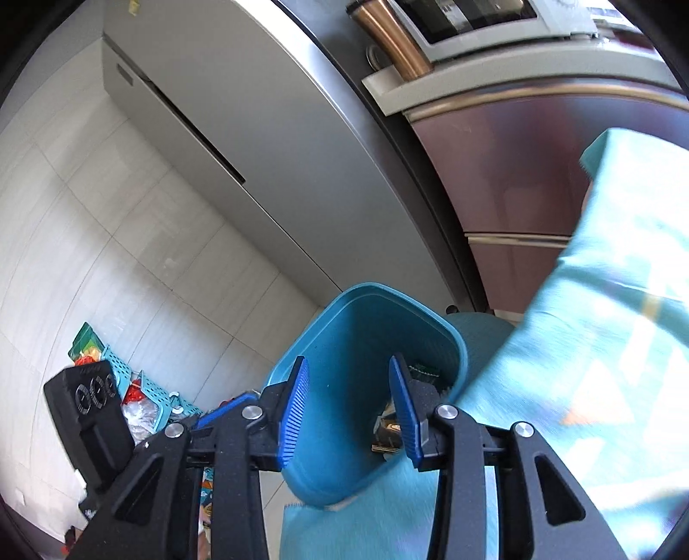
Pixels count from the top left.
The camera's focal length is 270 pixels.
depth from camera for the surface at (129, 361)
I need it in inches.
approx. 35.5 inches

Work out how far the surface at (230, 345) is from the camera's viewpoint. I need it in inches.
approx. 49.4 inches

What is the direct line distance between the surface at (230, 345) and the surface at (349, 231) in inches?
approx. 36.5 inches

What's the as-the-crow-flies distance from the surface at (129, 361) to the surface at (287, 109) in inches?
approx. 48.1 inches

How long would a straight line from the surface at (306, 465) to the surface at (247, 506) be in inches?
approx. 8.3 inches

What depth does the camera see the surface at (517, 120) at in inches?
approx. 11.2 inches

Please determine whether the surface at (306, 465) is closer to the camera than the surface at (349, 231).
yes

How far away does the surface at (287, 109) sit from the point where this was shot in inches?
approx. 16.1 inches

